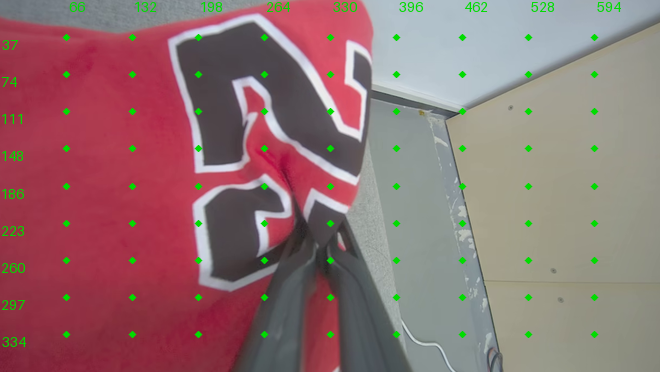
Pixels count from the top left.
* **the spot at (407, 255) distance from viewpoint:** 71.3 cm
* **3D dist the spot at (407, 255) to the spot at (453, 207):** 30.8 cm
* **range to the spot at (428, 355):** 65.5 cm
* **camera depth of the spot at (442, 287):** 76.4 cm
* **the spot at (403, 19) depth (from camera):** 53.2 cm
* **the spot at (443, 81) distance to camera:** 77.8 cm
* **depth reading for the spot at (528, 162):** 79.9 cm
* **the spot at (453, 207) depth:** 90.5 cm
